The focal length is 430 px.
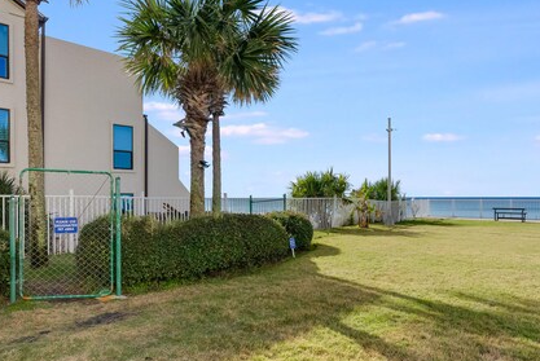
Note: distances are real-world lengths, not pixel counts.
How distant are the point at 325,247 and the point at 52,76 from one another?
1078cm

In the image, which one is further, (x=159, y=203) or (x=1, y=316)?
(x=159, y=203)

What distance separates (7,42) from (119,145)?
501cm

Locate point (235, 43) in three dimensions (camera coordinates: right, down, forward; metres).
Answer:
(-0.83, -3.13, 9.84)

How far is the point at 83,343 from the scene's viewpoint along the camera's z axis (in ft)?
15.5

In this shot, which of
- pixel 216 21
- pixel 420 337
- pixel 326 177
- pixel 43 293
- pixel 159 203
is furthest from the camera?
pixel 326 177

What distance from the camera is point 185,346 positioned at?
4644mm

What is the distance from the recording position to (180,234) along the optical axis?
822 centimetres

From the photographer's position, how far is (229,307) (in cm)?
637

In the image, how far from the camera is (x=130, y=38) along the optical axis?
391 inches

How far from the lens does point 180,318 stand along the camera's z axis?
5733 millimetres

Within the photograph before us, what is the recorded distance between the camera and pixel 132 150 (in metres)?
16.5

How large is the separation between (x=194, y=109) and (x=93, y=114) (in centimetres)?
677

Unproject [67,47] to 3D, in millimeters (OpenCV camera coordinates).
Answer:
(-7034, -4628, 14394)

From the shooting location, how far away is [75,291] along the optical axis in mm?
7237

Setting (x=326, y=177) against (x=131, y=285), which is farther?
(x=326, y=177)

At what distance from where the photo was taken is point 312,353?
4445mm

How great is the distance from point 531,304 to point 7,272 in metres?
8.25

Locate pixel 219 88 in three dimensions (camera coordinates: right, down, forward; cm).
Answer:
(-125, -222, 1034)

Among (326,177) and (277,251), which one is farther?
(326,177)

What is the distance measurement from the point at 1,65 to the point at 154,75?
19.5 ft

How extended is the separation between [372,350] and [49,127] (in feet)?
42.8

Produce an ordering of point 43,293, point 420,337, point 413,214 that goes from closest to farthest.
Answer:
1. point 420,337
2. point 43,293
3. point 413,214
